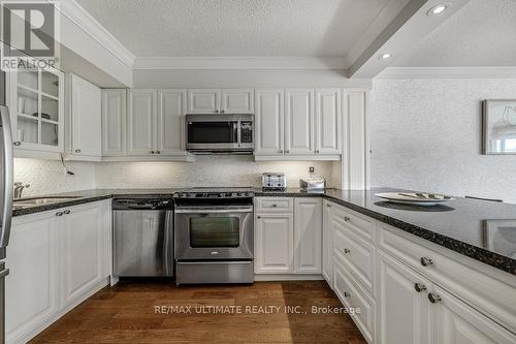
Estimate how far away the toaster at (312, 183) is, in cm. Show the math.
Edge pixels: (299, 184), (325, 184)
True span ≈ 29.6 cm
Apparent span = 325 − 299 = 26 px
Focal length ≈ 260 px
Depth = focal length × true span ÷ apparent span = 260 × 29.6 ÷ 26 = 296.0 cm
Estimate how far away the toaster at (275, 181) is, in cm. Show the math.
Edge pixels: (261, 181), (286, 181)
True span ≈ 28.6 cm
Apparent span = 286 − 261 = 25 px
Depth = focal length × true span ÷ apparent span = 260 × 28.6 ÷ 25 = 297.4 cm
